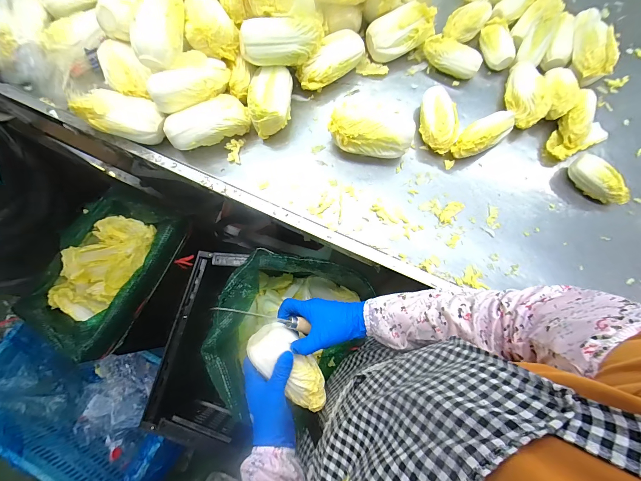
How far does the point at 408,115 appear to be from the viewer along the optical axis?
1.821ft

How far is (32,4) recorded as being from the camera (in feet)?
1.874

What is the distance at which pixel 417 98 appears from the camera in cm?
57.1

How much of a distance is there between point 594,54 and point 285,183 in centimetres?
59.0

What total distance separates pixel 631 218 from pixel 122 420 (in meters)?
1.558

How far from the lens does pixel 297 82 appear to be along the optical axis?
1.897ft

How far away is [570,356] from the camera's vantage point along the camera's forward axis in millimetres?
224

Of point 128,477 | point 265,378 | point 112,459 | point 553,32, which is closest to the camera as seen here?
point 265,378

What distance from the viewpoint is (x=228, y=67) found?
0.520m

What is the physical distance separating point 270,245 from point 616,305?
735mm

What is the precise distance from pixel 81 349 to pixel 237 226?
45.4cm

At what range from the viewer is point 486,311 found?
334 mm

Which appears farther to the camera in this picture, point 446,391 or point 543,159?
point 543,159

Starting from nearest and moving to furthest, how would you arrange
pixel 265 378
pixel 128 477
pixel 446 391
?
pixel 446 391
pixel 265 378
pixel 128 477

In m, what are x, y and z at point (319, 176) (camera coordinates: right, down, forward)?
(-0.001, -0.119, 0.540)

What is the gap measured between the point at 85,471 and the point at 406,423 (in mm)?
1230

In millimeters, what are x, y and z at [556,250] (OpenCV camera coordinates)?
(421, 18, 518)

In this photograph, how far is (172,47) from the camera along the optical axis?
18.42 inches

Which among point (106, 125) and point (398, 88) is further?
point (398, 88)

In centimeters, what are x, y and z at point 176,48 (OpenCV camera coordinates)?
(-23.4, -31.2, 47.3)

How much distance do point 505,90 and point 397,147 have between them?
0.276 metres

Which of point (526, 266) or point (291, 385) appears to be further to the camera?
point (526, 266)

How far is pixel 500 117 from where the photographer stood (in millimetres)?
505
